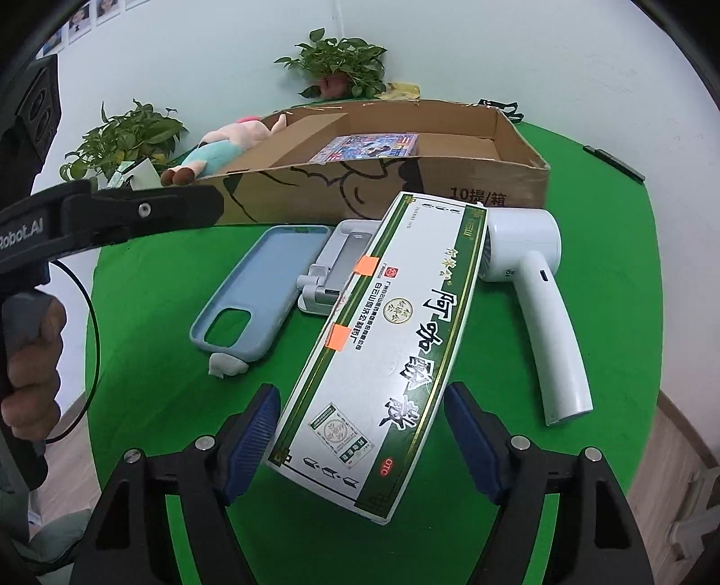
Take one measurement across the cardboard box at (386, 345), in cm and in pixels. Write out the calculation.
Actual size ≈ 5.8 cm
Endpoints: (328, 319), (449, 373)
Apparent size = √((449 − 328)² + (373 − 319)²) = 133 px
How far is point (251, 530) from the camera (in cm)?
10.8
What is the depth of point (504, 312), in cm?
17.1
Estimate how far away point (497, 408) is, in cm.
13.5
